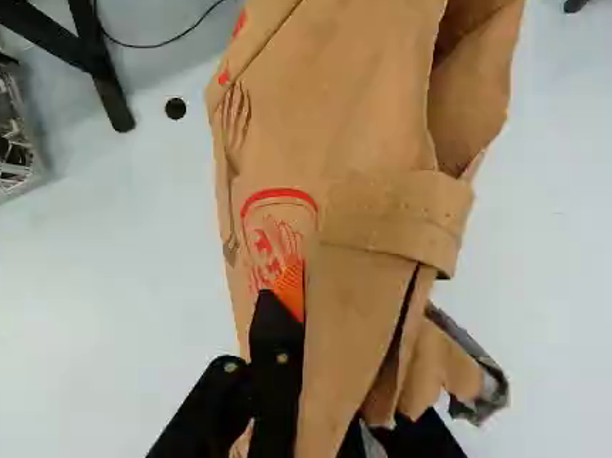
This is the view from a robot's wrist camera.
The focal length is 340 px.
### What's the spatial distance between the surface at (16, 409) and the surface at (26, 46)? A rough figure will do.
1.3 m

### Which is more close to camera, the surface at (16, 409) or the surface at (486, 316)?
the surface at (486, 316)

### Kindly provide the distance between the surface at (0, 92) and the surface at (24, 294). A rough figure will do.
0.7 m

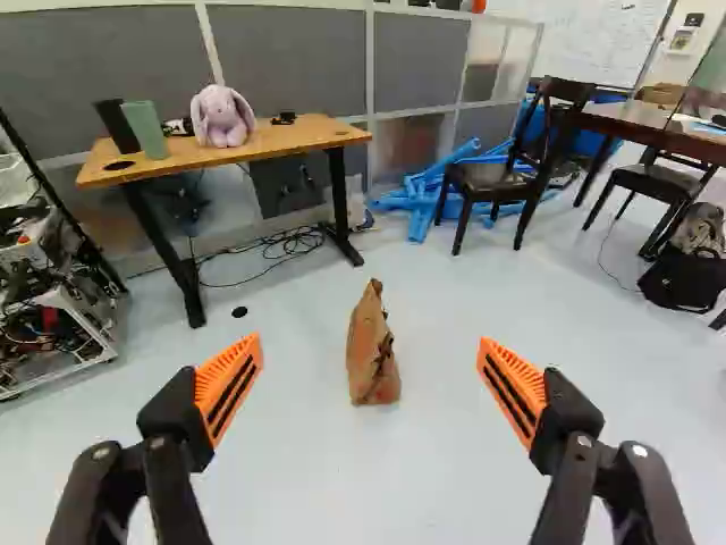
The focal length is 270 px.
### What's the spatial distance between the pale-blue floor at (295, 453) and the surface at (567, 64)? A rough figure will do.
5.1 m

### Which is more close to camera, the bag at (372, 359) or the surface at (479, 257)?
the bag at (372, 359)

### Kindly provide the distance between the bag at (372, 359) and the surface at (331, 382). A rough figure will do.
0.3 m

